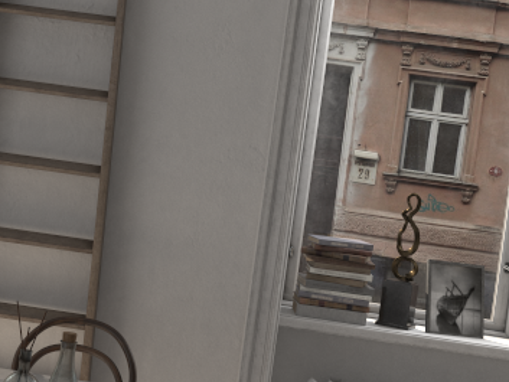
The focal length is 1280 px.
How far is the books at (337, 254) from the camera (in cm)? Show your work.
Endpoints: (303, 252), (371, 259)
Actual size ≈ 24.9 cm
Apparent size = √((371 - 303)² + (259 - 252)²) = 68 px
Depth = focal length × actual size / apparent size = 1280 × 24.9 / 68 = 468.7 cm
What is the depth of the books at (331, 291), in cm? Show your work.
Endpoints: (299, 284), (371, 296)
Actual size ≈ 26.5 cm
Apparent size = √((371 - 299)² + (296 - 284)²) = 73 px
Depth = focal length × actual size / apparent size = 1280 × 26.5 / 73 = 464.7 cm
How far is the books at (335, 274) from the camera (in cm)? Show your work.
Endpoints: (307, 269), (372, 278)
Actual size ≈ 23.9 cm
Apparent size = √((372 - 307)² + (278 - 269)²) = 66 px
Depth = focal length × actual size / apparent size = 1280 × 23.9 / 66 = 463.5 cm
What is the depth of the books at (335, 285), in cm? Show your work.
Endpoints: (299, 278), (371, 290)
Actual size ≈ 26.5 cm
Apparent size = √((371 - 299)² + (290 - 278)²) = 73 px
Depth = focal length × actual size / apparent size = 1280 × 26.5 / 73 = 464.7 cm
